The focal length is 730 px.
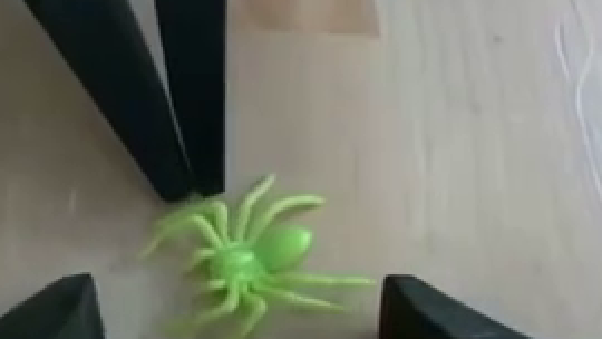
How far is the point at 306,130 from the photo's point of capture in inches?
4.65

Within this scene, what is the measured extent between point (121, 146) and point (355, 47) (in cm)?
4.5

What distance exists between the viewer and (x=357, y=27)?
131 millimetres

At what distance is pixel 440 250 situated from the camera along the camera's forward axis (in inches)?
4.44

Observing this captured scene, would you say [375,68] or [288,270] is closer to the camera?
[288,270]

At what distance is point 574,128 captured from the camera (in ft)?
0.426

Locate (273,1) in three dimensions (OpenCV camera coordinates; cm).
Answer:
(-0.5, -3.0, 13.0)

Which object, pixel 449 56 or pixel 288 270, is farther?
pixel 449 56

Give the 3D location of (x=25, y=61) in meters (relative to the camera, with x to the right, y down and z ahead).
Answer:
(-0.045, -0.018, 0.113)

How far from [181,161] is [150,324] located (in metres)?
0.024

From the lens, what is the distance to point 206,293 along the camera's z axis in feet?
0.330

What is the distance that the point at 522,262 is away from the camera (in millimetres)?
115

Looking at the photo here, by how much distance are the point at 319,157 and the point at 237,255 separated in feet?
0.073

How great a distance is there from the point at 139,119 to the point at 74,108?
0.055 feet

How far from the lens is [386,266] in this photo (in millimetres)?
109

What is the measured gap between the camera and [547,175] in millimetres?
124

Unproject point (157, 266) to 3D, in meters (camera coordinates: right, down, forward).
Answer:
(-0.020, 0.014, 0.100)

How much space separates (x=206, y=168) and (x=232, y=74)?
0.022 m

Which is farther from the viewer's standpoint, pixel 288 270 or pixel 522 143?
pixel 522 143

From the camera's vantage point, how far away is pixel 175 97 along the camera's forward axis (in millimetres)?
101
